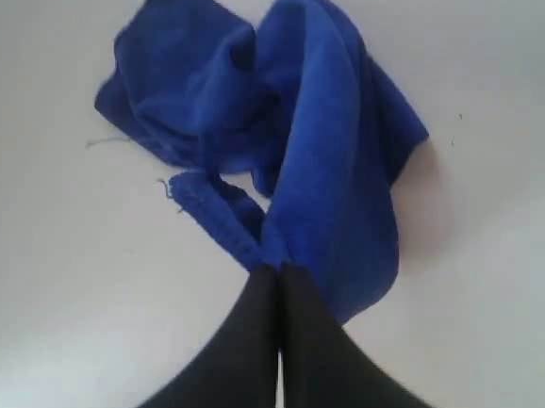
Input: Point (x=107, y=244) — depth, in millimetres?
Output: Around 457 millimetres.
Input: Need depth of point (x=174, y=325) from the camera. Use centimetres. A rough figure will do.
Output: Around 44 centimetres.
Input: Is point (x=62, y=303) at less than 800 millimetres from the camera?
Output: Yes.
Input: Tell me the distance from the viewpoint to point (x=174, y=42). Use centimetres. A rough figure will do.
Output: Around 43 centimetres.
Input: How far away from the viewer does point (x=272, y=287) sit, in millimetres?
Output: Around 102 millimetres.
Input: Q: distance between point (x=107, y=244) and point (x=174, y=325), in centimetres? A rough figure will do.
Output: Around 10 centimetres.
